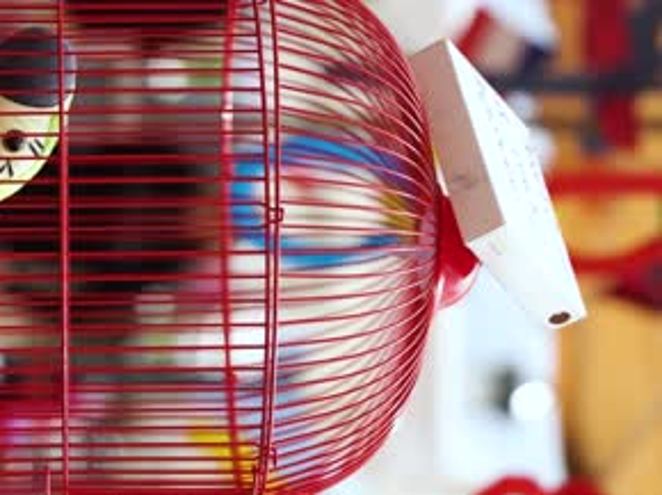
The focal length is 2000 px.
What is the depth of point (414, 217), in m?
0.915
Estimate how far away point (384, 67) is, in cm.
90.7
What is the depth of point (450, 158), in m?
0.897
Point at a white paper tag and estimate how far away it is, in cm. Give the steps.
Pixel: (496, 185)
Endpoints: (432, 46), (560, 327)
Size in the image = √((560 − 432)² + (327 − 46)²) = 309 px
Physical size ≈ 13.7 cm
Depth = focal length × physical size / size in the image = 2000 × 13.7 / 309 = 88.7 cm
